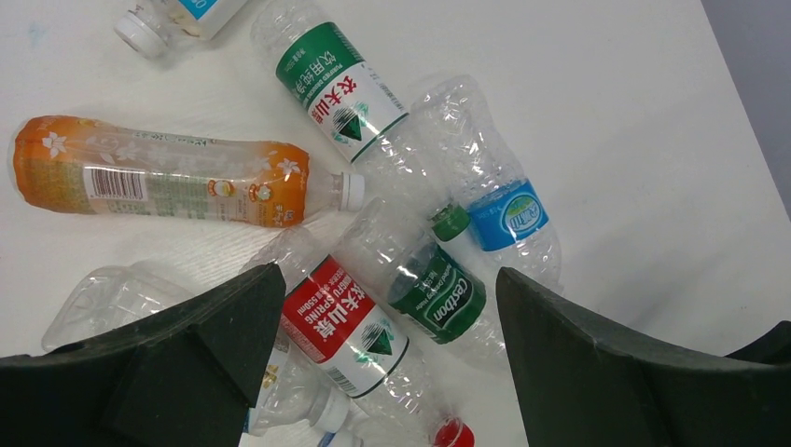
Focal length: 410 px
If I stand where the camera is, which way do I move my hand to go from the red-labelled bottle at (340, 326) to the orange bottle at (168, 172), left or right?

left

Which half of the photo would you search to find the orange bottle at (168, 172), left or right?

left

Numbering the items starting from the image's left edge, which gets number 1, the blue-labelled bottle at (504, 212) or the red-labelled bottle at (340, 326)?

the red-labelled bottle

